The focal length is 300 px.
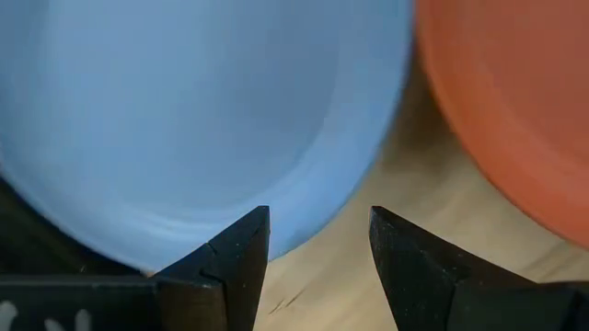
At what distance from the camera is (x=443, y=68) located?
0.099m

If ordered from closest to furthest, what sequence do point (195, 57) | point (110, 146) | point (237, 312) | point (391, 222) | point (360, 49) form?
1. point (237, 312)
2. point (391, 222)
3. point (360, 49)
4. point (195, 57)
5. point (110, 146)

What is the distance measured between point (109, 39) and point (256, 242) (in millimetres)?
130

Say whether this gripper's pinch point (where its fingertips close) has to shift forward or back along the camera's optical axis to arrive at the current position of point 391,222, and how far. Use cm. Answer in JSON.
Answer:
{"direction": "back", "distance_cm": 2.0}

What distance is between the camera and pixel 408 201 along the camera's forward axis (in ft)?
0.456

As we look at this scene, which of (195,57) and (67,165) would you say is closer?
(195,57)

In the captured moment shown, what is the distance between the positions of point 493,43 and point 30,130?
0.723 feet

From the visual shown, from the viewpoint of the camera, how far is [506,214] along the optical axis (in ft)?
0.428

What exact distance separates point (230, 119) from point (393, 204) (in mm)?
87

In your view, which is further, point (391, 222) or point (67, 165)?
point (67, 165)

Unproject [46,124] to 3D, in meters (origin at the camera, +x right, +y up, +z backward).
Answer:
(-0.133, 0.023, -0.157)

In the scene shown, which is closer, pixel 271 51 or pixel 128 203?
pixel 271 51

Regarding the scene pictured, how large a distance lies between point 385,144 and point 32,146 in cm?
18.2

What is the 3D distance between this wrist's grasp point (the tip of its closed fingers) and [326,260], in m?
0.060

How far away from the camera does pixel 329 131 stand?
125 millimetres

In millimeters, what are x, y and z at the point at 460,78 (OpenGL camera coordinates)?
(58, 32, -105)

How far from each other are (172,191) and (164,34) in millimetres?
77

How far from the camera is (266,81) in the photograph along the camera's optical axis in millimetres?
131

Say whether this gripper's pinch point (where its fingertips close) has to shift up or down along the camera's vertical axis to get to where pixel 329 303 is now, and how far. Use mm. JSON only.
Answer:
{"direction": "down", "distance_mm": 59}

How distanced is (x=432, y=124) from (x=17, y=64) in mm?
204

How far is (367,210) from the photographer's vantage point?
145mm

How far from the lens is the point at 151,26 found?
13.6cm

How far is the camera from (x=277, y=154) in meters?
0.139

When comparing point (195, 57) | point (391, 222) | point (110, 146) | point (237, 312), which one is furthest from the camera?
point (110, 146)

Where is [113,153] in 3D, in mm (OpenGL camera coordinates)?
(-98, 8, -159)

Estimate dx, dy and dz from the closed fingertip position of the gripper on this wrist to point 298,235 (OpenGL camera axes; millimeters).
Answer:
(-9, -9, -12)

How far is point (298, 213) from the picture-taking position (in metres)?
0.127
